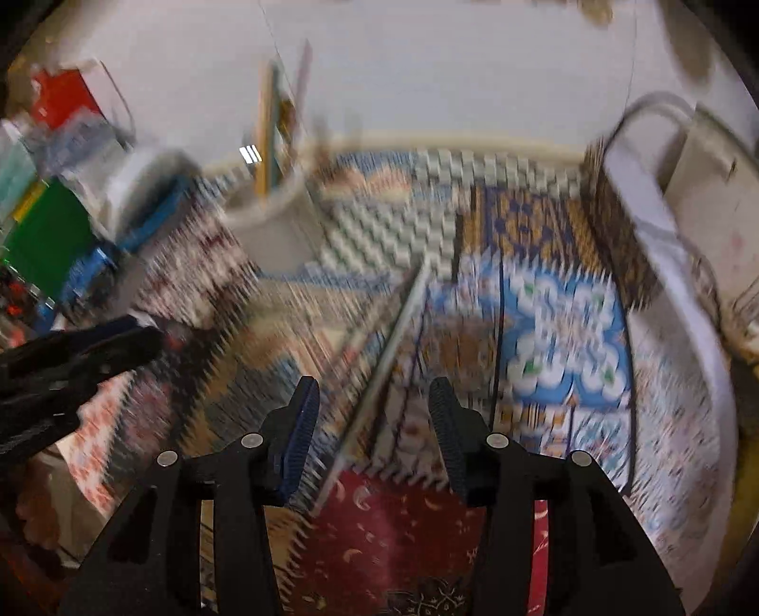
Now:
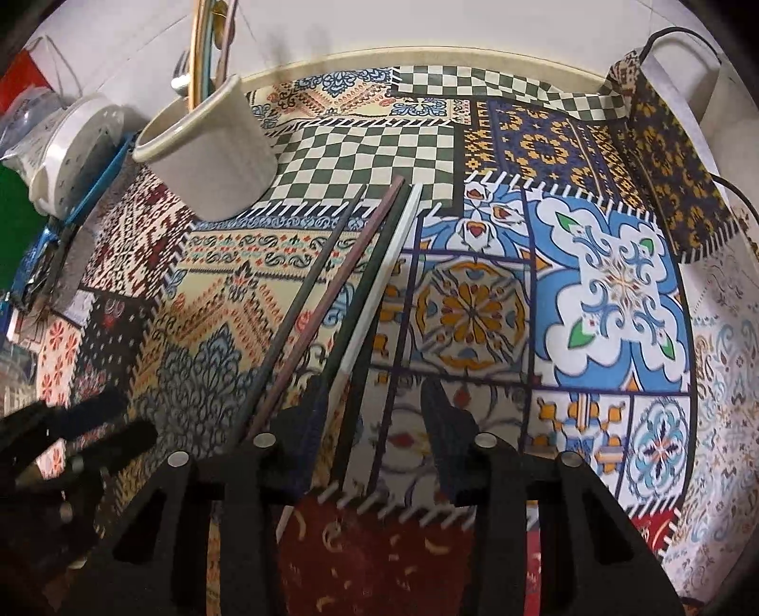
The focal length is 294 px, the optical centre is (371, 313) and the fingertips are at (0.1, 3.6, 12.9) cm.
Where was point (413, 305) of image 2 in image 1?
[420, 346]
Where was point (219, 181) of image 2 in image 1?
[284, 248]
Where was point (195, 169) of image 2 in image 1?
[268, 239]
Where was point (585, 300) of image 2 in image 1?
[537, 344]
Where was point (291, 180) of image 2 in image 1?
[337, 253]
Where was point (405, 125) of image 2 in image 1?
[420, 211]
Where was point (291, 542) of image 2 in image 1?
[332, 503]
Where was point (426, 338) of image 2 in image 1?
[428, 366]
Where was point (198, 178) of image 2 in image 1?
[268, 245]
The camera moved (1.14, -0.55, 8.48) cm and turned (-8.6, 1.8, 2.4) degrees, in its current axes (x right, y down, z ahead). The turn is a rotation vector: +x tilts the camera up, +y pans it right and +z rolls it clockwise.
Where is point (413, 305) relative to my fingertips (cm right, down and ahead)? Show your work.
Same point in image 1: (420, 346)
Lens distortion: small
Without the rotation = (420, 346) rotated by (8.6, -1.8, -2.4) degrees = (411, 300)
Parallax in y = 300 - 305 = -5 px, too small to triangulate
Depth ≈ 14.7 cm
Right of the camera = (x - centre x) · depth / focal length = (413 - 371) · 14.7 / 294 = 2.1 cm
Down from the camera = (y - centre y) · depth / focal length = (305 - 313) · 14.7 / 294 = -0.4 cm
From the fingertips = (right, down, depth) - fingertips = (2.1, -0.4, 14.7) - (0.1, 3.6, 12.9) = (2.0, -4.0, 1.8) cm
Would the fingertips close on that exact spot? no
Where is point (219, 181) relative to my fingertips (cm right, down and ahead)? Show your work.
Same point in image 1: (284, 248)
Lens distortion: too large to triangulate
Depth ≈ 16.5 cm
Right of the camera ≈ -10.3 cm
Down from the camera ≈ -9.0 cm
From the fingertips = (right, down, depth) - fingertips = (-10.3, -9.0, 16.5) - (0.1, 3.6, 12.9) = (-10.4, -12.6, 3.6) cm
Would the fingertips close on that exact spot? no
